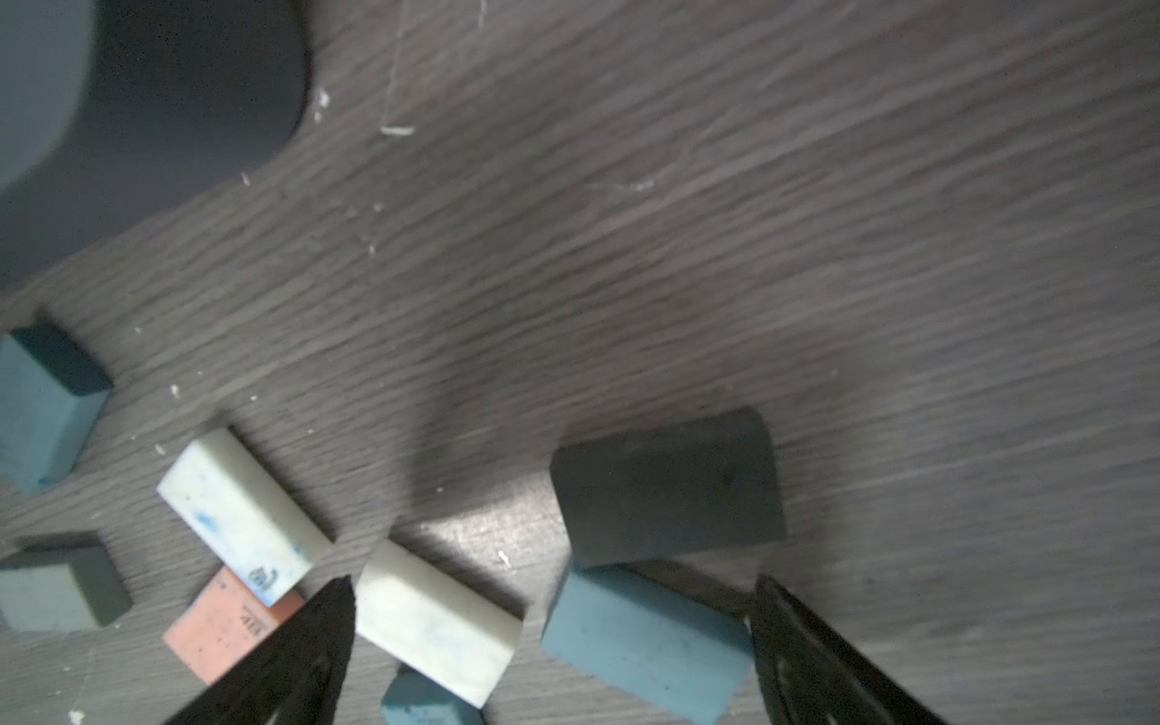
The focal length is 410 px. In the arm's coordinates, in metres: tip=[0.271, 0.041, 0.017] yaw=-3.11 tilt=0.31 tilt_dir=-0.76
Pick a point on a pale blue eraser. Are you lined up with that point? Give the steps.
Pale blue eraser: at (641, 641)
Going straight down, the gripper lands at: (565, 591)
Gap right in the picture ≈ 0.019 m
Gap up in the picture ≈ -0.009 m
Picture right, in the arm's axes = (cos(yaw), sin(yaw)) = (cos(-3.11), sin(-3.11)) = (-1.000, -0.032)
Picture up, in the arm's axes = (-sin(yaw), cos(yaw)) = (0.032, -1.000)
Move = gap right × picture right + gap up × picture up = 0.019 × (-1.000, -0.032) + (-0.009) × (0.032, -1.000) = (-0.019, 0.008) m
Goal = tip + move = (0.271, 0.041) + (-0.019, 0.008) = (0.252, 0.049) m
Distance to move = √((-0.019)² + 0.008²) = 0.021 m
Lined up (within 0.02 m)? 0.021 ≥ 0.02, so no
